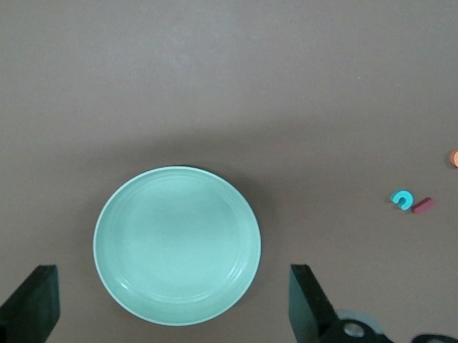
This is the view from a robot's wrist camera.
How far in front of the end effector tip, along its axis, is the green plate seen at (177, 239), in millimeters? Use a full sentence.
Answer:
Looking down the gripper's axis, the fingertips are behind the green plate seen at (177, 239) by 308 mm.
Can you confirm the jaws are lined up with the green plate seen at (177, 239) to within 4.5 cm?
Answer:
no
